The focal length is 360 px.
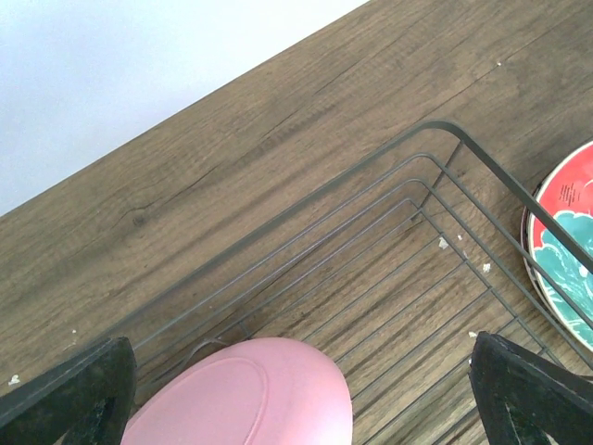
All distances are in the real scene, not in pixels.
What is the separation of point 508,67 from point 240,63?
0.303 metres

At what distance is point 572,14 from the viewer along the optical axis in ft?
1.390

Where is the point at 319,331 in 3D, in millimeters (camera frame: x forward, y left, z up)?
(326, -17, -95)

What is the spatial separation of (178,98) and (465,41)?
337mm

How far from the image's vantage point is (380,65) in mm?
417

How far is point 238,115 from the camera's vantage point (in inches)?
15.95

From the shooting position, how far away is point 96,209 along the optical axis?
0.377m

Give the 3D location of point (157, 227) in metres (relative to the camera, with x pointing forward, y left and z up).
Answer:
(0.367, 0.145, -0.002)

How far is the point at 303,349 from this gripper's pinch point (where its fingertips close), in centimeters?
15.0

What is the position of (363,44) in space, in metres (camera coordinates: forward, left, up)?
(0.428, -0.075, 0.215)

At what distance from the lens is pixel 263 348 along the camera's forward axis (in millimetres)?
246

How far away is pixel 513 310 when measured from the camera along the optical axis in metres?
0.322

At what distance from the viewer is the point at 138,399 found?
31.6 cm

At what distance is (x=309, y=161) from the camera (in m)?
0.382

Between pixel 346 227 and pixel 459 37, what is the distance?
273mm

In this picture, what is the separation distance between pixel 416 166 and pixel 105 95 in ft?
1.028

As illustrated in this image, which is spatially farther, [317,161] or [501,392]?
[317,161]

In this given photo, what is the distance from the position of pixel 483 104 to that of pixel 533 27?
0.128 metres

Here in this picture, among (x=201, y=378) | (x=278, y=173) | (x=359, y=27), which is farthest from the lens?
(x=359, y=27)

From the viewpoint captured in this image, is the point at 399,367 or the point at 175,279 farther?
the point at 175,279

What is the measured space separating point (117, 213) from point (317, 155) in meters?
0.217

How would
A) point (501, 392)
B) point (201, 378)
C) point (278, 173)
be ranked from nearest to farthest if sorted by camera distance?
point (501, 392) < point (201, 378) < point (278, 173)

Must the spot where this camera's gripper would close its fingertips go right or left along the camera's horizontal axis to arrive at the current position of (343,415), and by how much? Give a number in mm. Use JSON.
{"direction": "right", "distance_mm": 21}

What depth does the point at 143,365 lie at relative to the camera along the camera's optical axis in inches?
12.77

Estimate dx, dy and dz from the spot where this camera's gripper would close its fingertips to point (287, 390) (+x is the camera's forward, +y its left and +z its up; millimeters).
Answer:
(101, 7, -55)

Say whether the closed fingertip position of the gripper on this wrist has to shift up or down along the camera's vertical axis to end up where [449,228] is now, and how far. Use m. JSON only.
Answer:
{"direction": "up", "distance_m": 0.032}

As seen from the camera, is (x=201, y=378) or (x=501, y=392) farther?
(x=201, y=378)
